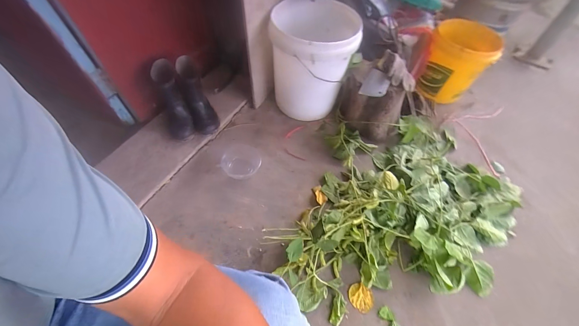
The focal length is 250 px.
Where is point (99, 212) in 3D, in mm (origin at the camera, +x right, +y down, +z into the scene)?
(-132, 34, 176)

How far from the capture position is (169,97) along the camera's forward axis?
910 mm

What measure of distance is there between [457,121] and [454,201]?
44.2 centimetres

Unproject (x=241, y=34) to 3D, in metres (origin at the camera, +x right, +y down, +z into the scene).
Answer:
(-0.160, -0.424, 0.838)

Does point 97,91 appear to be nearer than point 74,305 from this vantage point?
No

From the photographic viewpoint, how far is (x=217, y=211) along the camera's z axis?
2.747ft

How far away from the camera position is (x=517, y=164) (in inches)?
40.93

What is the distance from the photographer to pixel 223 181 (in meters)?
0.896

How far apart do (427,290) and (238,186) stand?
66.3 cm

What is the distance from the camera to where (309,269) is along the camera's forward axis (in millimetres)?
735

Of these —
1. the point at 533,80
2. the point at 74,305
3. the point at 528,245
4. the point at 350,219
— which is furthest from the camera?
the point at 533,80

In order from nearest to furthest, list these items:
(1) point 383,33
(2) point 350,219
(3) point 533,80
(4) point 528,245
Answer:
(2) point 350,219 → (4) point 528,245 → (1) point 383,33 → (3) point 533,80

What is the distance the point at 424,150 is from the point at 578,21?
180.4cm

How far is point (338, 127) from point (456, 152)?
491mm

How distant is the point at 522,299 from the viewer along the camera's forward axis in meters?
0.734

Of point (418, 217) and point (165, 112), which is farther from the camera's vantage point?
point (165, 112)

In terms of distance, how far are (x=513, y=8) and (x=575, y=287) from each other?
3.633 feet

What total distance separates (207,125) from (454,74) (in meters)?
1.026

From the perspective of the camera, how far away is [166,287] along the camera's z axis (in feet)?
0.694

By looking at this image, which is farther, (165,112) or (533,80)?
(533,80)

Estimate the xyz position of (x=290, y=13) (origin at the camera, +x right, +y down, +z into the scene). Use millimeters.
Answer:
(2, -516, 875)

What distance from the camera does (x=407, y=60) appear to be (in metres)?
1.098

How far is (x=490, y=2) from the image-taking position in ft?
3.546
